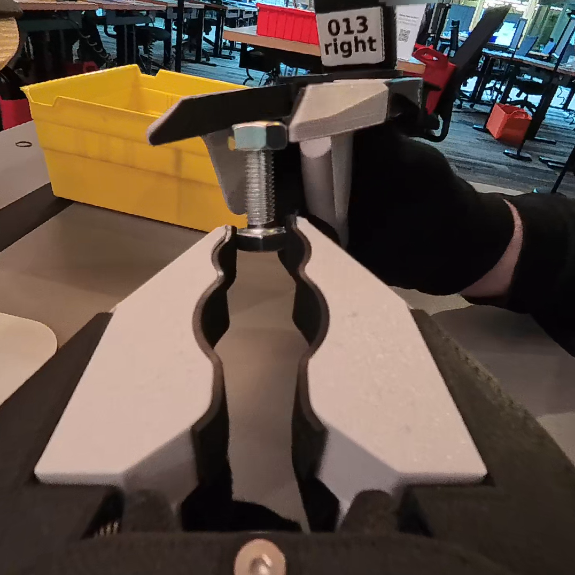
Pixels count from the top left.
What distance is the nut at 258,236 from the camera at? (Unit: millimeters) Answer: The nut at 258,236 sits about 135 mm away.
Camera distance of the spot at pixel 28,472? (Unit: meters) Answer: Roughly 0.062 m.
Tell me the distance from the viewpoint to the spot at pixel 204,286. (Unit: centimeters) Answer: 10.1 cm or so.
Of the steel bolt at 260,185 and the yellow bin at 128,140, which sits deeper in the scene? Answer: Looks like the yellow bin.
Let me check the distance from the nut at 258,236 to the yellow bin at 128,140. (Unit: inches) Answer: Around 11.1 in.
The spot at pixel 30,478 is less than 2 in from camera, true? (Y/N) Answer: N.
